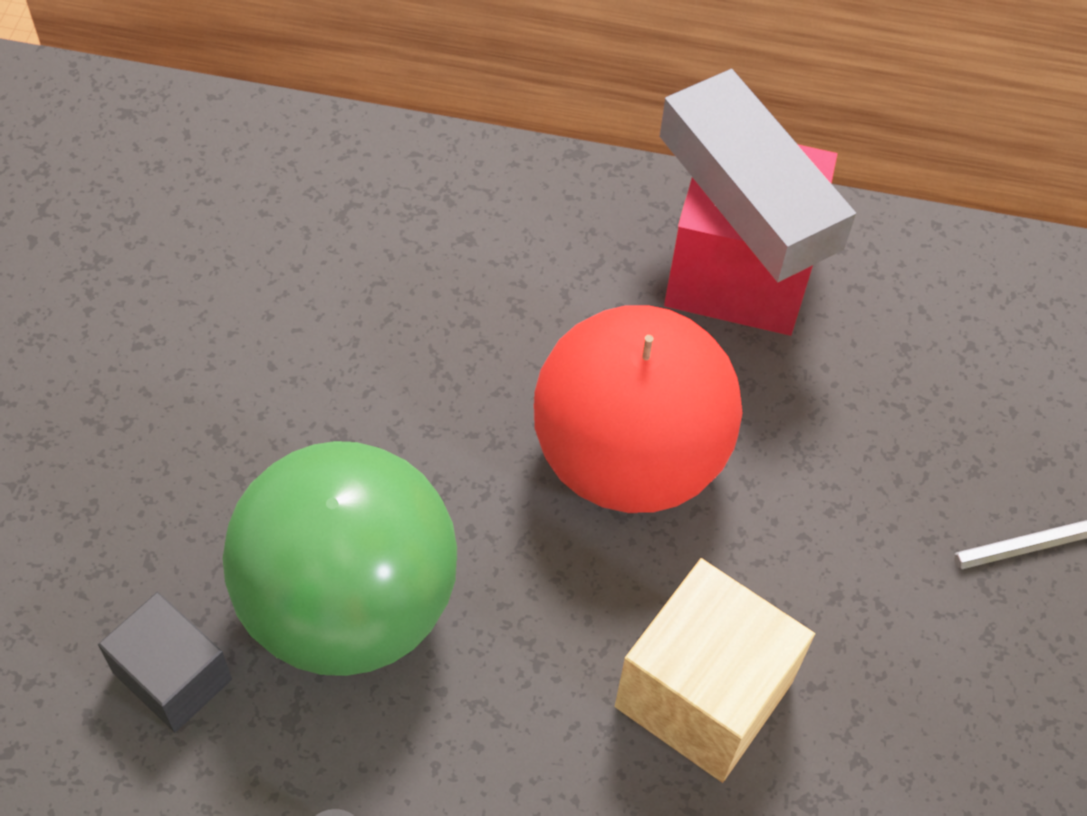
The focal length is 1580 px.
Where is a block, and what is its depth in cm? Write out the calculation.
Pixel: (166, 661)
Opposite edges: (124, 620), (208, 701)
Apparent size = √((208 - 124)² + (701 - 620)²) = 117 px
Real size ≈ 3.5 cm
Depth = focal length × real size / apparent size = 1580 × 3.5 / 117 = 47.3 cm
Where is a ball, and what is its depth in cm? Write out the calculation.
Pixel: (340, 558)
Opposite edges: (257, 641), (422, 475)
Apparent size = √((422 - 257)² + (641 - 475)²) = 234 px
Real size ≈ 6.6 cm
Depth = focal length × real size / apparent size = 1580 × 6.6 / 234 = 44.6 cm
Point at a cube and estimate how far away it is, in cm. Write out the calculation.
Pixel: (711, 669)
Opposite edges: (661, 738), (759, 597)
Apparent size = √((759 - 661)² + (738 - 597)²) = 172 px
Real size ≈ 5.3 cm
Depth = focal length × real size / apparent size = 1580 × 5.3 / 172 = 48.7 cm
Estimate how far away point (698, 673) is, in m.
0.45
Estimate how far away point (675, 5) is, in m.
0.74
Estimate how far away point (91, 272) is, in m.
0.56
